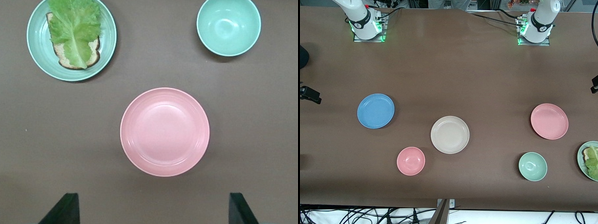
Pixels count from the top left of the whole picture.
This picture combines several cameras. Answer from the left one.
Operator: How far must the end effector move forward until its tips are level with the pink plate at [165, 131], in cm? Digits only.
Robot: 41.8
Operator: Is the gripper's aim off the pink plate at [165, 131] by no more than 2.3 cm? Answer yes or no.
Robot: no
